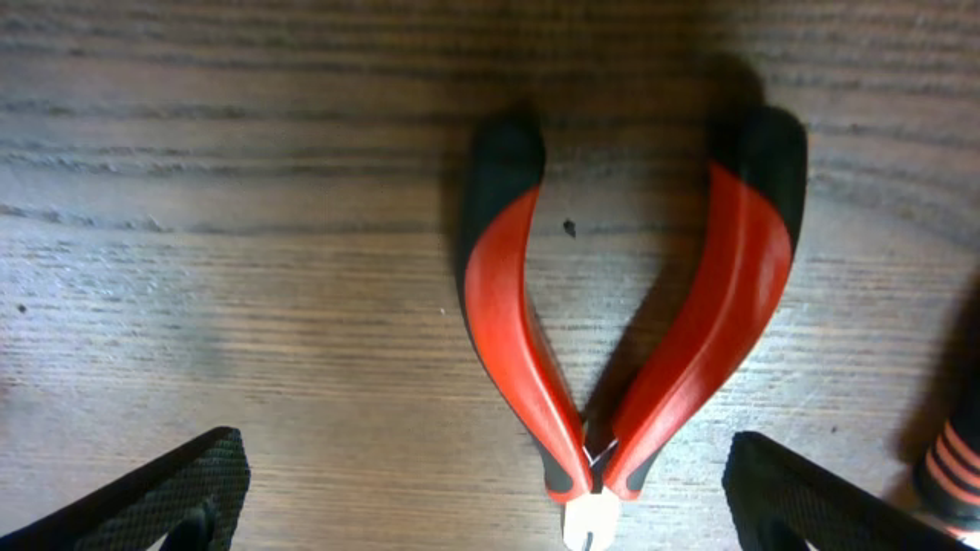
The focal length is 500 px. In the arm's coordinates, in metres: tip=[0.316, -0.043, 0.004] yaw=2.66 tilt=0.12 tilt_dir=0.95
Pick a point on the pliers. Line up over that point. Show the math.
Pliers: pixel (757, 150)
Spot straight below the gripper: (486, 398)
Offset right in the image ≈ 0.036 m
Offset up in the image ≈ 0.059 m
Image right, in the arm's axes = (cos(yaw), sin(yaw)) = (cos(2.66), sin(2.66)) = (-0.886, 0.463)
Image up, in the arm's axes = (-sin(yaw), cos(yaw)) = (-0.463, -0.886)
Move = offset right × image right + offset up × image up = 0.036 × (-0.886, 0.463) + 0.059 × (-0.463, -0.886) = (-0.059, -0.036) m
Goal = tip + move = (0.316, -0.043) + (-0.059, -0.036) = (0.257, -0.079) m
Length of the move = √((-0.059)² + (-0.036)²) = 0.069 m
Already lined up (within 0.02 m)? 0.069 ≥ 0.02, so no
